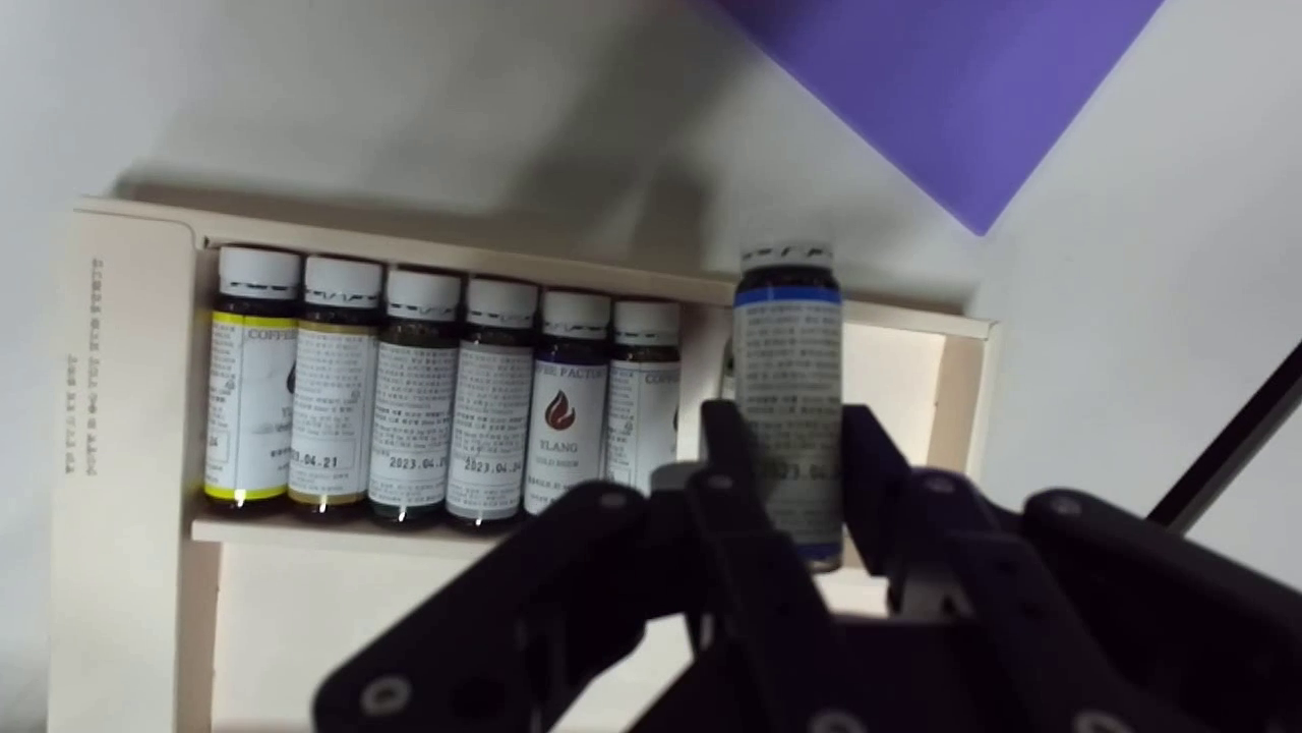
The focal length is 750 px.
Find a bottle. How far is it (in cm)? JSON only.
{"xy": [788, 347], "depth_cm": 16.5}
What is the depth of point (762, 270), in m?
0.173
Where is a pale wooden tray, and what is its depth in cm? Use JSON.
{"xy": [123, 478], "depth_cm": 21.9}
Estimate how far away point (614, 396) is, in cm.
24.0
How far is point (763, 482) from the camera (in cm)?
16.2
